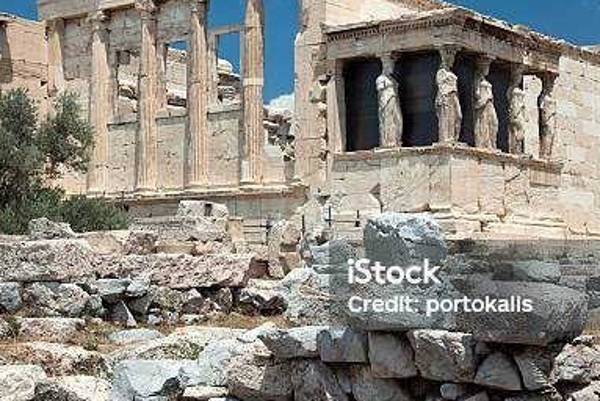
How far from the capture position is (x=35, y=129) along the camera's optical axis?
26287 millimetres

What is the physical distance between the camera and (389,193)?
21.7m

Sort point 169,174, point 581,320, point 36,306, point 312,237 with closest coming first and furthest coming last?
point 581,320, point 36,306, point 312,237, point 169,174

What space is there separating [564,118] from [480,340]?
70.7 feet

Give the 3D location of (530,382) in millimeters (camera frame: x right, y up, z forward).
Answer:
(1211, -961, 6065)

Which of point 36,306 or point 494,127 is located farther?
point 494,127

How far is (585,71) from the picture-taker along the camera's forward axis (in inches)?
1093

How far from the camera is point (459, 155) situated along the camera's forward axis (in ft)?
69.8

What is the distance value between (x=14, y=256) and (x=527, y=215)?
41.8 feet

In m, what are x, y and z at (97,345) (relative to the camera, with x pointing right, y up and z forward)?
(-2.03, -1.46, 11.35)

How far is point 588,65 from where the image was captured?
27.9m

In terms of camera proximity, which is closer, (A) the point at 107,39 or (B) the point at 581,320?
(B) the point at 581,320

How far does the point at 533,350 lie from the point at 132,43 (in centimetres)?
2233

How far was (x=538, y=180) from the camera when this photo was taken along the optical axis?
77.6 feet

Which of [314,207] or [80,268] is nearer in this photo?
[80,268]

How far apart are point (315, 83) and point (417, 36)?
9.28ft

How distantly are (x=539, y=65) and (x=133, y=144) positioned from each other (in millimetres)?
9632

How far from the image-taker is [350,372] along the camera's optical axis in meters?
6.89

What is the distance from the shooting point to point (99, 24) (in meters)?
27.7

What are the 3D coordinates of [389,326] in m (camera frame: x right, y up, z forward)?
(0.51, -0.72, 6.51)

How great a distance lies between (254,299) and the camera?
14.6m

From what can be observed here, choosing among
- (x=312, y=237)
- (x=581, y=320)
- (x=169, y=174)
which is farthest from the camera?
(x=169, y=174)

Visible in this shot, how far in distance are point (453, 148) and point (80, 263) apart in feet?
32.3
